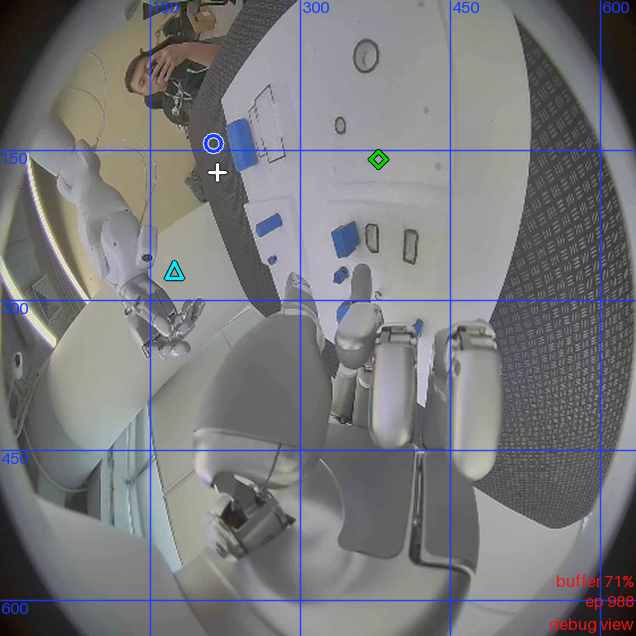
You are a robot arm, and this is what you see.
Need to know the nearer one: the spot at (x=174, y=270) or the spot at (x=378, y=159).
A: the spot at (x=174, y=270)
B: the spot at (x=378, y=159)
B
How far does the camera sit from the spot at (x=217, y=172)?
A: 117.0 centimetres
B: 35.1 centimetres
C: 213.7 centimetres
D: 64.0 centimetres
B
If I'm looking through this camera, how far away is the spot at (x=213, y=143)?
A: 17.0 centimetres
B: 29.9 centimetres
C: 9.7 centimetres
B
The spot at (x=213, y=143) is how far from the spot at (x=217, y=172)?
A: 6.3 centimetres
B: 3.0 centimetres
A
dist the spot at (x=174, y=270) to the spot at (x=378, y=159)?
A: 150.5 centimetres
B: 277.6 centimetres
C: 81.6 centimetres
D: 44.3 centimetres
A
